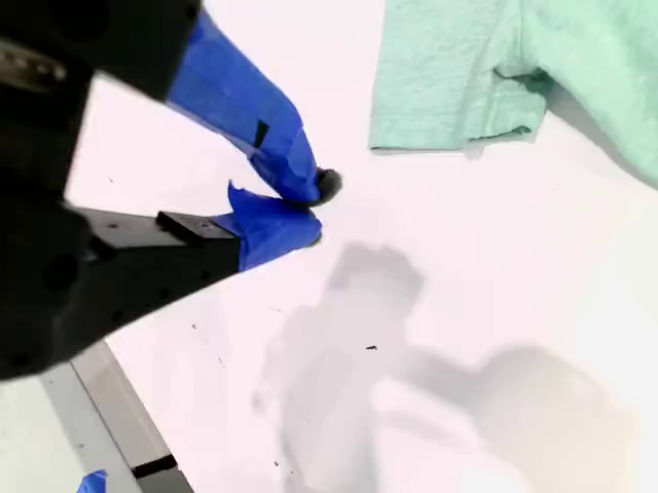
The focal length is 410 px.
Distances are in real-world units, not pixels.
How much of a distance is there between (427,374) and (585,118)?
102mm

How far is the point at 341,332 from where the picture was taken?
17.3cm

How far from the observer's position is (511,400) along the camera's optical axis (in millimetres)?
135

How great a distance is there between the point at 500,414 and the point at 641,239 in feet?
0.232

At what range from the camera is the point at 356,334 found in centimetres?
16.9

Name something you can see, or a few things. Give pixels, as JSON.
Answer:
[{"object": "sleeve", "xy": [464, 73]}]

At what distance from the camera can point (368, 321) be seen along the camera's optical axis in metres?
0.166

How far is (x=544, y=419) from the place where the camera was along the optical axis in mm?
130

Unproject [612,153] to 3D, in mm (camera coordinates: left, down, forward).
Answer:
(-86, -30, 123)

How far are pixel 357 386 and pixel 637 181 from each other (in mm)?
121

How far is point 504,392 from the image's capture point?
13.7 cm

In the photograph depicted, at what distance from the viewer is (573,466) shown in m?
0.125

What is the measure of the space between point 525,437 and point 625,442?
0.089ft

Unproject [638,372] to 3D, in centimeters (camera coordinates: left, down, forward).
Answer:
(-9.0, 3.5, 11.7)

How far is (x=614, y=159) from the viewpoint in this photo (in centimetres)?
12.3
